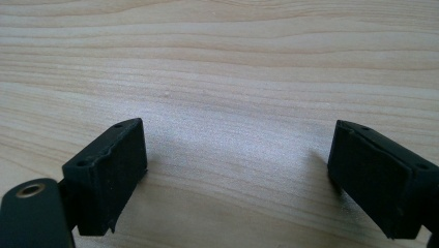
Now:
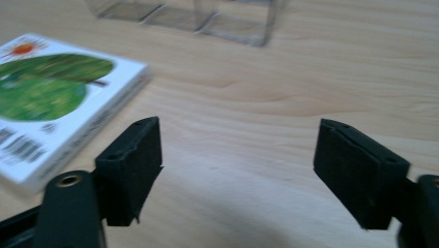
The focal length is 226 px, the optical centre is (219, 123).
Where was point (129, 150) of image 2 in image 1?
on the gripper
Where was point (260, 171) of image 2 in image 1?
[35, 80]
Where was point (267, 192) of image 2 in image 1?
[37, 102]
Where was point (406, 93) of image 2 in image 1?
out of view
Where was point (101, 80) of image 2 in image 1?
out of view
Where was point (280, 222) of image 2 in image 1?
[42, 132]
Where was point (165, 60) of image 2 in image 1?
out of view
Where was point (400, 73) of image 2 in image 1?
out of view
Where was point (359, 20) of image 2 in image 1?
out of view
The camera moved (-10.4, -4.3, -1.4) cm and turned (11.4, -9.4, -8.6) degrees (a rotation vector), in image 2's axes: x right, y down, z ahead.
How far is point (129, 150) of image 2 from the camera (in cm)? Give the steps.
Same point in image 1: it moves with the camera, so can't triangulate
Depth by eye ≈ 7.1 cm
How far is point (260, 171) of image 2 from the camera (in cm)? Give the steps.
Same point in image 1: (35, 80)
Lens distortion: small
With the camera's turn undone = (35, 80) rotated by (-11.4, 9.4, 8.6) degrees = (97, 107)
Parallax in x = 97 - 260 = -163 px
Pixels from centre = 97 - 219 = -122 px
Depth = (focal length × move right - pixels from centre × move ahead) / parallax = (226 × (-10.4) - (-122) × (-1.4)) / (-163) = (-2350.4 - 170.8) / (-163) = -2521.2 / (-163) = 15.5 cm
